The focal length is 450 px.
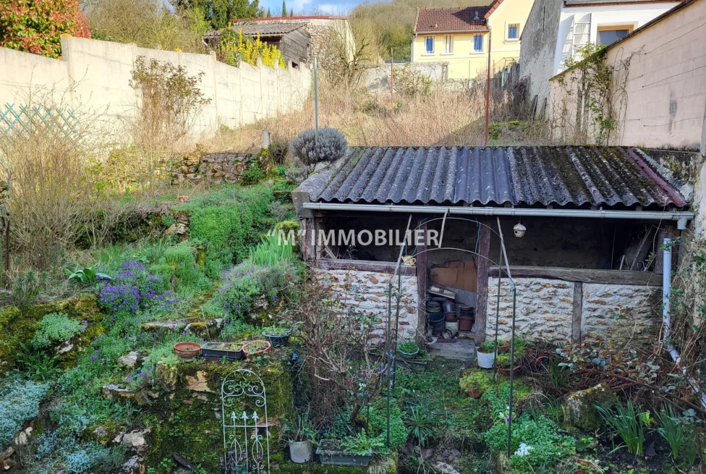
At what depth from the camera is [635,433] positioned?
4.66 meters

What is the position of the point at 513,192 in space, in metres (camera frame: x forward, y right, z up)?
(6.59, 2.33, 0.64)

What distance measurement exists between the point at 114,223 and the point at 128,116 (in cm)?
474

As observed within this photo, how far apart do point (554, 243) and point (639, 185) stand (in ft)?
8.13

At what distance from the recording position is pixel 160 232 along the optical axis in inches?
324

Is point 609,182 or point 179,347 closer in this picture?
point 179,347

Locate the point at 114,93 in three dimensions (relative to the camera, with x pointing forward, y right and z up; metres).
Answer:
(11.29, -5.94, 3.57)

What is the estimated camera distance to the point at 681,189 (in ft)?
19.6

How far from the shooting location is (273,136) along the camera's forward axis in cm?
1250

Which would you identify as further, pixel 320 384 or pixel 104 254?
pixel 104 254

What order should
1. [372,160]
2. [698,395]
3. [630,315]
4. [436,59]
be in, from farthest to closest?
[436,59]
[372,160]
[630,315]
[698,395]

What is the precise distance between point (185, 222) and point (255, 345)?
3.94 m

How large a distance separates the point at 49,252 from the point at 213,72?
9925 millimetres

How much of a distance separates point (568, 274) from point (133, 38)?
17.1 metres

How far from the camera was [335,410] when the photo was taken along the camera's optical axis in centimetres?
505

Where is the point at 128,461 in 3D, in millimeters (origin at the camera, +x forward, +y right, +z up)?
(4605, -2288, -2279)

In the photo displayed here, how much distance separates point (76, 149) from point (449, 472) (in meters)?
7.15

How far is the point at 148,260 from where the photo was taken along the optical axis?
721 cm

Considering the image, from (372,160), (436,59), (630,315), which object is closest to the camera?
(630,315)

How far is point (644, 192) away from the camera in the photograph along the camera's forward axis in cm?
611

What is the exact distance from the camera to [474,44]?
2820 centimetres

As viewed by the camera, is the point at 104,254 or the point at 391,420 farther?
the point at 104,254

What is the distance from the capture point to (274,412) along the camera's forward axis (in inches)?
191
